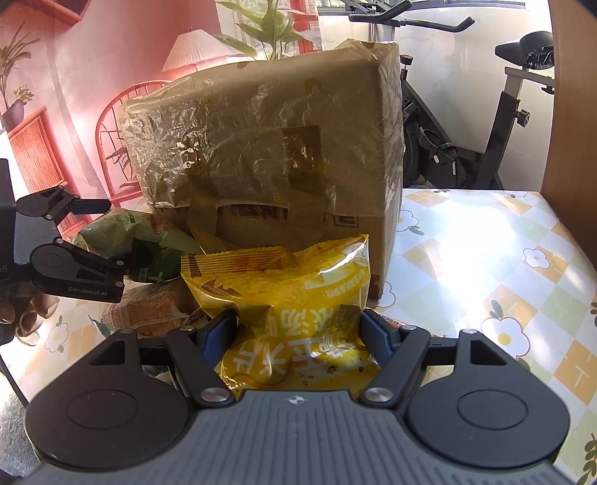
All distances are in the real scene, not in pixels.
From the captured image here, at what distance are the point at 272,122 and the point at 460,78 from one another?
1203mm

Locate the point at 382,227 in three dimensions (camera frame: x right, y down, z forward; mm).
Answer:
(67, -14, 209)

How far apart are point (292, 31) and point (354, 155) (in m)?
0.949

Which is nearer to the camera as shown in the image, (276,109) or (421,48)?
(276,109)

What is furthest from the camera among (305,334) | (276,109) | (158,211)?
(158,211)

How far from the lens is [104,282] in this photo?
0.618 feet

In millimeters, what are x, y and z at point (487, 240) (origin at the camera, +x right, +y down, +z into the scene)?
(242, -7, 295)

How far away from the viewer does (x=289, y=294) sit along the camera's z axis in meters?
0.117

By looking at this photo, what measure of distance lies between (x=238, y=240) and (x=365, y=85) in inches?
7.41

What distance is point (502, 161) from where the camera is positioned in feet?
2.921

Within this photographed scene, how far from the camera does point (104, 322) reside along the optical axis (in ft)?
0.668

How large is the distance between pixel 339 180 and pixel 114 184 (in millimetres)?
916

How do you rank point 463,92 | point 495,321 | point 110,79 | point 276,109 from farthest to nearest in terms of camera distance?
point 463,92
point 110,79
point 495,321
point 276,109

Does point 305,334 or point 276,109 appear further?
point 276,109

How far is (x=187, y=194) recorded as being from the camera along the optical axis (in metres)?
0.268

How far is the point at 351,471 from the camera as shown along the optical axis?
0.035 metres

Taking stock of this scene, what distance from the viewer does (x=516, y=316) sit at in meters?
0.201

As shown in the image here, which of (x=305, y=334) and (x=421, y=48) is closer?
(x=305, y=334)

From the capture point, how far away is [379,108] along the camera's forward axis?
15.7cm

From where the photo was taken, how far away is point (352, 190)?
7.75 inches

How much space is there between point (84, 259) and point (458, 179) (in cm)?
105.2

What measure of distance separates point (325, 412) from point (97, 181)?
3.370 feet

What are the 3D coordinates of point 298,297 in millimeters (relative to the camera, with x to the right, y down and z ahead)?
(1, 22, 117)
